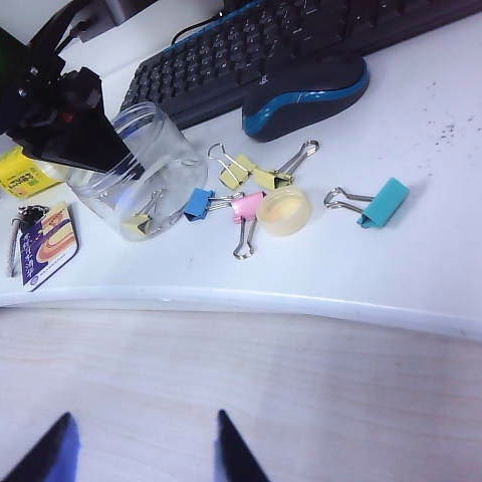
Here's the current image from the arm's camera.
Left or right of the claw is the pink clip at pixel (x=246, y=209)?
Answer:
right
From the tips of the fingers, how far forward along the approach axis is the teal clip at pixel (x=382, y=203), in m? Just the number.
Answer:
0.151
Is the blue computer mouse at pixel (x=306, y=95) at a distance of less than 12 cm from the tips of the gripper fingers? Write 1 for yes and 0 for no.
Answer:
0
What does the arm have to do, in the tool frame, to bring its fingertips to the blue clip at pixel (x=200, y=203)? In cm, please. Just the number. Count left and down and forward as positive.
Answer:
-1.0, 7.7, 25.0
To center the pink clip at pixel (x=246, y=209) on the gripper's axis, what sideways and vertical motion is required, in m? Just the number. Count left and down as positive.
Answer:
-0.042, 0.063
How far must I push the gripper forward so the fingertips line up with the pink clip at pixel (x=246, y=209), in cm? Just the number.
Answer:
21.4
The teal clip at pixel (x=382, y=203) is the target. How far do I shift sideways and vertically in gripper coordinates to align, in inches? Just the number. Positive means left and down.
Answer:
-4.1, 1.0
